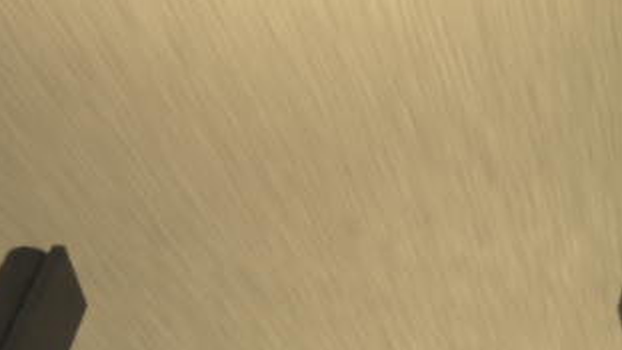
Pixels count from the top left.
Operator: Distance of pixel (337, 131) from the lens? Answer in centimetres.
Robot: Maybe 44.2 cm.
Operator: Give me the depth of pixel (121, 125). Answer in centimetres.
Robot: 45.8 cm.
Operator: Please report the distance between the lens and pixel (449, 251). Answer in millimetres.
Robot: Around 493 mm.
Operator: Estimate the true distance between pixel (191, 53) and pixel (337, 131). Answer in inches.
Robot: Around 3.4 in.
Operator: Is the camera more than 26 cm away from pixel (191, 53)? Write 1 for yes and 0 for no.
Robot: 1
